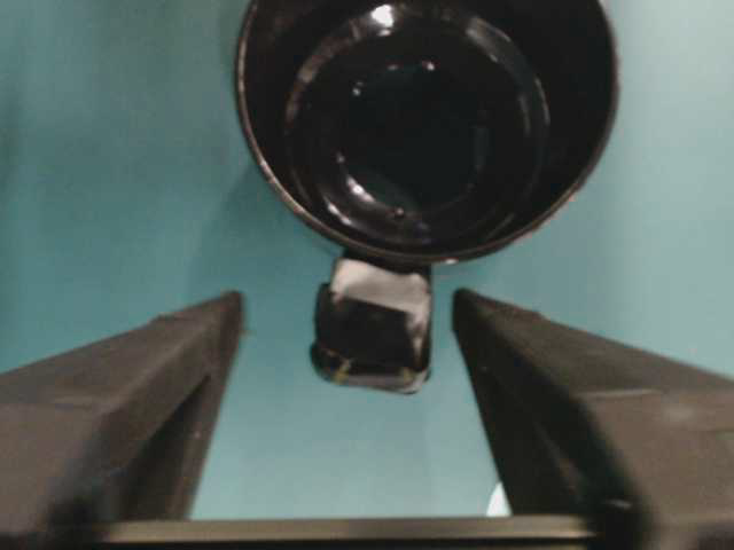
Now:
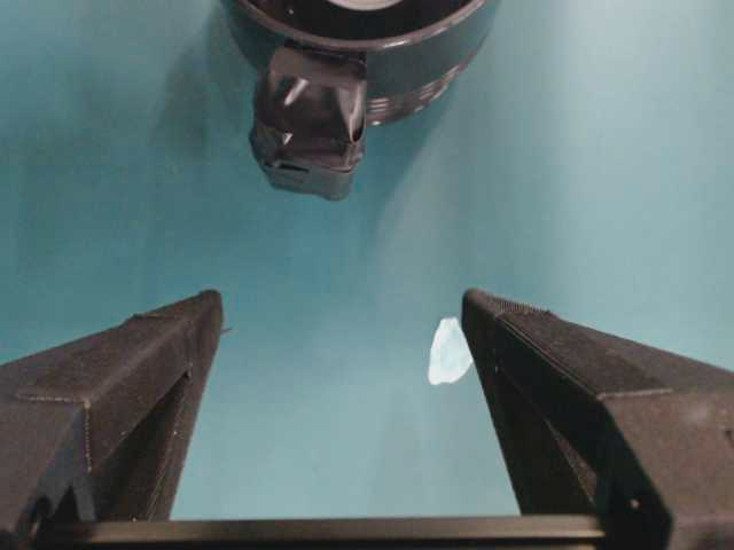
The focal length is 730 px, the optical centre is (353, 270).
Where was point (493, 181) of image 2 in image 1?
hidden
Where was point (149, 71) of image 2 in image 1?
[190, 214]
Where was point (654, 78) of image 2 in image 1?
[726, 217]
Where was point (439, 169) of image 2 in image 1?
hidden
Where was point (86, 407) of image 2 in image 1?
on the gripper
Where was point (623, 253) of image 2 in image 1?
hidden
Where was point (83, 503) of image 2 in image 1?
on the gripper
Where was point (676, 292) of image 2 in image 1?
out of view
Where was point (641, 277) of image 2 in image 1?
hidden
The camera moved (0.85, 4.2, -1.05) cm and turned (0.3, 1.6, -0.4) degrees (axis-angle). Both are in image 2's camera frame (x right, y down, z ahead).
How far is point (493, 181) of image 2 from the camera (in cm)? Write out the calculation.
Same point in image 1: hidden, so can't triangulate
Depth by eye ≈ 20.4 cm
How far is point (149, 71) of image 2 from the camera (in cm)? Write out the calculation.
Same point in image 1: (190, 214)
Lens distortion: small
Corrected for the turn = (190, 214) rotated by (-0.3, -1.6, 0.4) degrees = (169, 216)
Disparity in y = 216 - 71 = 145 px
Pixels from centre = 216 - 270 = -54 px
Depth = (focal length * move down - pixels from centre * move ahead) / disparity = (730 * 4.2 - (-54) * (-1.05)) / 145 = (3066 - 56.7) / 145 = 3009.3 / 145 = 20.8 cm
